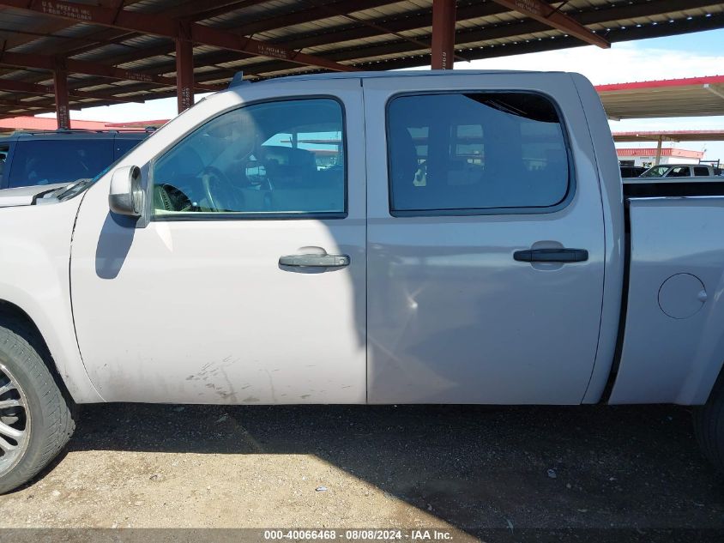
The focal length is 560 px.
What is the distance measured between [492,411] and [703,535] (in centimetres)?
140

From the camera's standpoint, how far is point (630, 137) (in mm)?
42265

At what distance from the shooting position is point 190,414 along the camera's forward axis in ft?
12.3

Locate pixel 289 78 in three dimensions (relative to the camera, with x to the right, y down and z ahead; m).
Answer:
(-0.38, -1.00, 2.91)

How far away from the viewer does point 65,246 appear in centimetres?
267

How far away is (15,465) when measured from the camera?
2783mm

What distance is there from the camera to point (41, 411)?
2745 mm

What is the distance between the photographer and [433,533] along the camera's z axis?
102 inches

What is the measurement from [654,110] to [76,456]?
2897 centimetres

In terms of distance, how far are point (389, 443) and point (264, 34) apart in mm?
16542

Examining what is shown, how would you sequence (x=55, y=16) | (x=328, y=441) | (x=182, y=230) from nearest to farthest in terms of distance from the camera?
1. (x=182, y=230)
2. (x=328, y=441)
3. (x=55, y=16)

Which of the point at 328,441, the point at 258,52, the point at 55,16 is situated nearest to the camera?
the point at 328,441

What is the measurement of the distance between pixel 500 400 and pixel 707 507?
1148 mm

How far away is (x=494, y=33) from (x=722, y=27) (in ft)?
17.6

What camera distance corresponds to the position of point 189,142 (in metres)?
2.73

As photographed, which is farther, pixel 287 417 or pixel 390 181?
pixel 287 417

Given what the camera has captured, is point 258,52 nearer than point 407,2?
No

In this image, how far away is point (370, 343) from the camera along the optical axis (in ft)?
8.83

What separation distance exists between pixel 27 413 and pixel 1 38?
65.2 feet

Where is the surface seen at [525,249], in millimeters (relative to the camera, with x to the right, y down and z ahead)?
(754, -103, 2581)

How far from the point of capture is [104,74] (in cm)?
2162

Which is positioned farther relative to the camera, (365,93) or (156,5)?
(156,5)

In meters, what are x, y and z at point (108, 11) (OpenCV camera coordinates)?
(-6.06, -6.21, 13.38)
